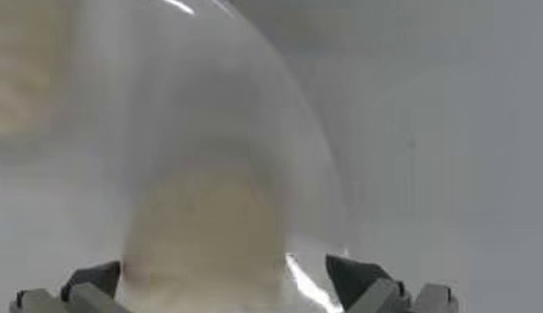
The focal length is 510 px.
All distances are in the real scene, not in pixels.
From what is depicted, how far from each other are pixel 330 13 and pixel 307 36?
1.9cm

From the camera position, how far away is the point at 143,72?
0.759 ft

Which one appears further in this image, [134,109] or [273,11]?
[273,11]

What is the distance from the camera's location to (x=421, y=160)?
0.988ft

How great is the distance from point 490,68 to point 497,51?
11mm

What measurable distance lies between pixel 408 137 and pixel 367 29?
0.212 ft

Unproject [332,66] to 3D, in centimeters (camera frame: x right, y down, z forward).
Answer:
(3.2, -4.8, 27.8)

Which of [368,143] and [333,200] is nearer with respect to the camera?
[333,200]

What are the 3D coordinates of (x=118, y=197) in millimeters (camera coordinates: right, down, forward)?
(-73, 19, 234)

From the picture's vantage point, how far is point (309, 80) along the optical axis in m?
0.273

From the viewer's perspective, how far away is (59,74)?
21.9cm

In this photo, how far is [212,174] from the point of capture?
0.246m

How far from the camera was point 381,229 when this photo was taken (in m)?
0.293

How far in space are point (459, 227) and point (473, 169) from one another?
0.035m

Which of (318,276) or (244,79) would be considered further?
(318,276)

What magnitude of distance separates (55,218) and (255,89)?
11.2 cm

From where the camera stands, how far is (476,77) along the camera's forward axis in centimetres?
31.3

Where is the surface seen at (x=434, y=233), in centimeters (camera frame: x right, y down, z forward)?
(9.3, 4.5, 30.7)

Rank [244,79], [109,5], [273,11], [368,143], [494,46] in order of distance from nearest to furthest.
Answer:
1. [109,5]
2. [244,79]
3. [273,11]
4. [368,143]
5. [494,46]

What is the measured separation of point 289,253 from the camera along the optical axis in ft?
0.891

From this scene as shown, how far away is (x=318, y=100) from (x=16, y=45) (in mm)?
153

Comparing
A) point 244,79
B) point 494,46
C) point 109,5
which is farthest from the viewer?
point 494,46

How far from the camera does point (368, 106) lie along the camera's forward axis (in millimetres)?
287
